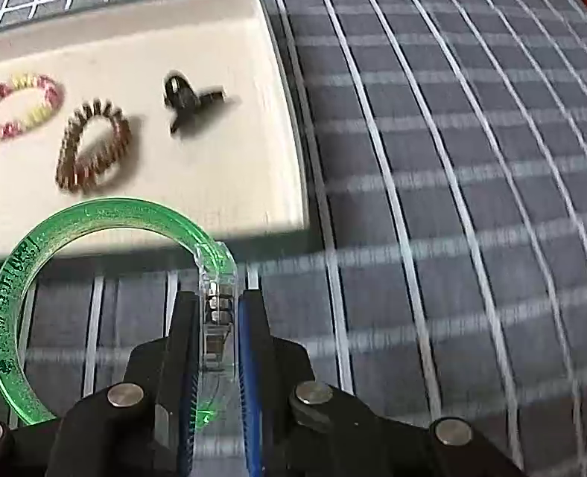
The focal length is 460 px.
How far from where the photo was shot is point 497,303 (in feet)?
0.713

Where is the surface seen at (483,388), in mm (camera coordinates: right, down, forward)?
(92, 71, 197)

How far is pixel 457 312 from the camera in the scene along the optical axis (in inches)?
8.49

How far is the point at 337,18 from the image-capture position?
32.9 cm

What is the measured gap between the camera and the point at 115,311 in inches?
8.29

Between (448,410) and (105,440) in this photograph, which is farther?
(448,410)

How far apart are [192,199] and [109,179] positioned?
5.2cm

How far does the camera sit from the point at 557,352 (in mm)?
204

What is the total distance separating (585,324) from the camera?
0.692 ft

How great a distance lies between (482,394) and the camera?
0.195m

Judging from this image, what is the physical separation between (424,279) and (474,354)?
0.046 meters

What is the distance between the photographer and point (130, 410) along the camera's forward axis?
7.0cm

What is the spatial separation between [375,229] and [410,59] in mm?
147

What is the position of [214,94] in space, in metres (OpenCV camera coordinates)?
(-0.048, -0.089, 0.270)

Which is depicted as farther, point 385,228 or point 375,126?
point 375,126

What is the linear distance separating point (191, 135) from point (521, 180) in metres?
0.203

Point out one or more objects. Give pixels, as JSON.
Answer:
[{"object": "translucent green bangle", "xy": [18, 279]}]

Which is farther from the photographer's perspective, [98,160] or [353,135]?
[353,135]
